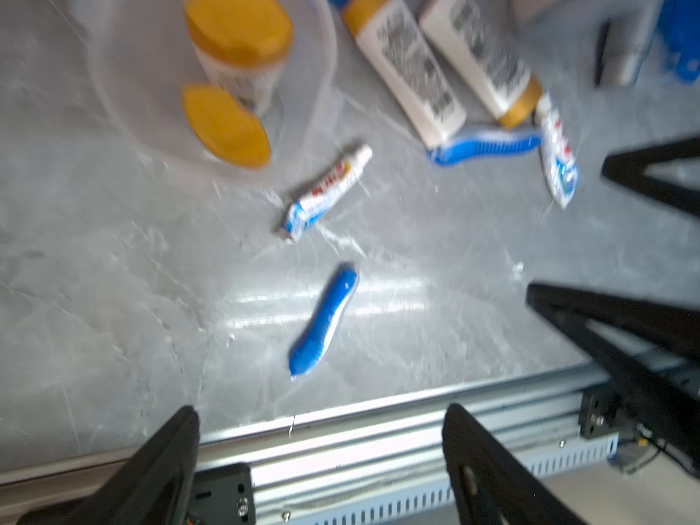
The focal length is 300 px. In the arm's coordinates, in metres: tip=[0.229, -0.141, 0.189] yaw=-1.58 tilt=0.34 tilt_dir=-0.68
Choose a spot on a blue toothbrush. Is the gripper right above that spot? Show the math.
Blue toothbrush: pixel (309, 351)
Where the gripper would land: (278, 269)
Gap right in the picture ≈ 0.024 m
Gap up in the picture ≈ -0.069 m
Picture right, in the arm's axes = (cos(yaw), sin(yaw)) = (cos(-1.58), sin(-1.58)) = (-0.009, -1.000)
Picture up, in the arm's axes = (-sin(yaw), cos(yaw)) = (1.000, -0.009)
Move = gap right * picture right + gap up * picture up = 0.024 * (-0.009, -1.000) + (-0.069) * (1.000, -0.009) = (-0.069, -0.023) m
Goal = tip + move = (0.229, -0.141) + (-0.069, -0.023) = (0.160, -0.164) m
Distance to move = sqrt((-0.069)^2 + (-0.023)^2) = 0.073 m
Lined up (within 0.02 m)? 0.073 >= 0.02, so no
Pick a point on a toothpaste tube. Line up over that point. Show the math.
Toothpaste tube: pixel (324, 195)
Where the gripper would land: (278, 269)
Gap right in the picture ≈ 0.036 m
Gap up in the picture ≈ 0.060 m
Picture right, in the arm's axes = (cos(yaw), sin(yaw)) = (cos(-1.58), sin(-1.58)) = (-0.009, -1.000)
Picture up, in the arm's axes = (-sin(yaw), cos(yaw)) = (1.000, -0.009)
Move = gap right * picture right + gap up * picture up = 0.036 * (-0.009, -1.000) + 0.060 * (1.000, -0.009) = (0.060, -0.037) m
Goal = tip + move = (0.229, -0.141) + (0.060, -0.037) = (0.289, -0.178) m
Distance to move = sqrt(0.060^2 + (-0.037)^2) = 0.070 m
Lined up before moving (within 0.02 m)? 0.070 >= 0.02, so no
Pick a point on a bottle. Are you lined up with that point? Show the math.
Bottle: pixel (486, 61)
Where the gripper would land: (278, 269)
Gap right in the picture ≈ 0.165 m
Gap up in the picture ≈ 0.156 m
Picture right, in the arm's axes = (cos(yaw), sin(yaw)) = (cos(-1.58), sin(-1.58)) = (-0.009, -1.000)
Picture up, in the arm's axes = (-sin(yaw), cos(yaw)) = (1.000, -0.009)
Move = gap right * picture right + gap up * picture up = 0.165 * (-0.009, -1.000) + 0.156 * (1.000, -0.009) = (0.155, -0.166) m
Goal = tip + move = (0.229, -0.141) + (0.155, -0.166) = (0.384, -0.307) m
Distance to move = sqrt(0.155^2 + (-0.166)^2) = 0.227 m
Lined up (within 0.02 m)? 0.227 >= 0.02, so no
